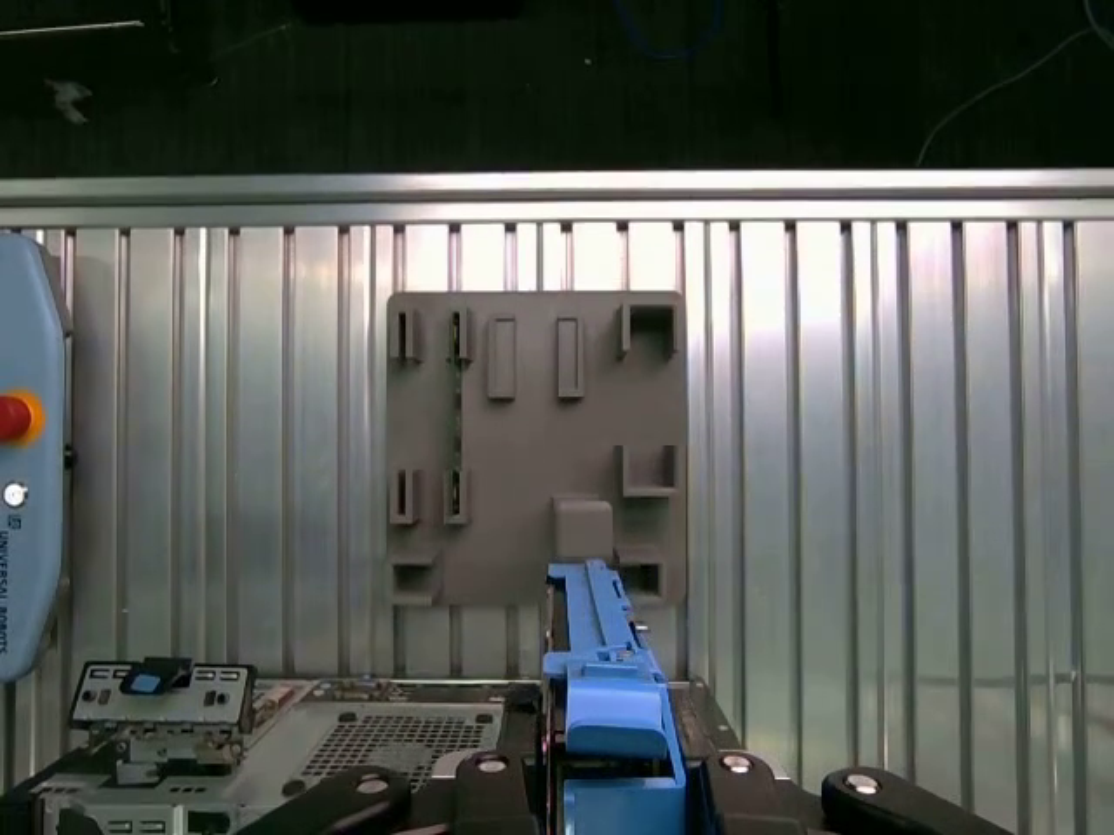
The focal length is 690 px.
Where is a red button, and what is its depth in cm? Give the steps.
Location: (13, 409)
Edge pixels: (16, 397), (16, 440)
Size in pixels = 440 - 397 = 43 px
True size ≈ 2.8 cm
Distance = focal length * true size / size in pixels = 690 * 2.8 / 43 = 44.9 cm
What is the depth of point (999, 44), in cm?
131.9
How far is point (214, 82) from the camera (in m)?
1.314
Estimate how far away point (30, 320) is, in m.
0.444
